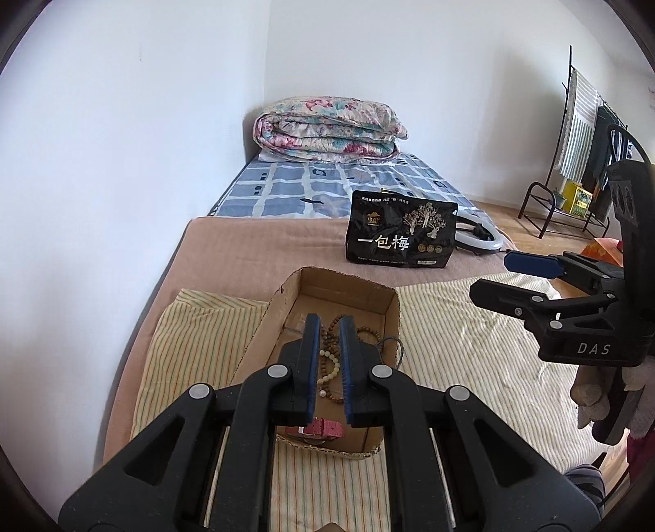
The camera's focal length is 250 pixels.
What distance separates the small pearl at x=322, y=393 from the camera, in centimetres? 29.4
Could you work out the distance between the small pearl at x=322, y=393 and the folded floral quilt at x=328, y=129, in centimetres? 110.5
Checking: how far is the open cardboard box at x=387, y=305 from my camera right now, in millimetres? 403
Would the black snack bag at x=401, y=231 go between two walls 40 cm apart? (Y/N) Y
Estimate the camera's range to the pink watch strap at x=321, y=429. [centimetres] 21.2
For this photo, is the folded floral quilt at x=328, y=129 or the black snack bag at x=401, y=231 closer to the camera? black snack bag
